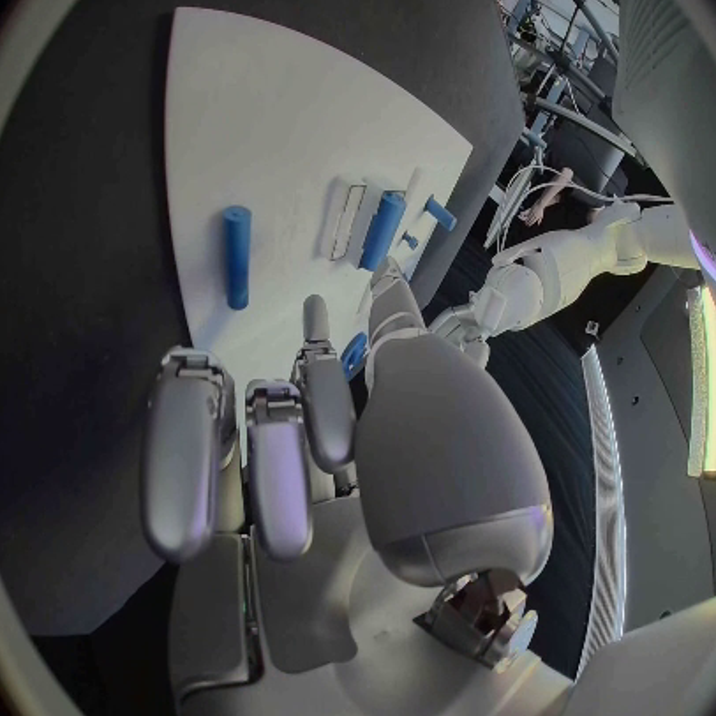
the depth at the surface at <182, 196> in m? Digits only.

0.082

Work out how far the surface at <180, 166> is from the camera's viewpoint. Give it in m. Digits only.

0.073

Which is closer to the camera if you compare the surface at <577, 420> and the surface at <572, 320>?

surface at <577, 420>

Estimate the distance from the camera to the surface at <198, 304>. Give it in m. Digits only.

0.124

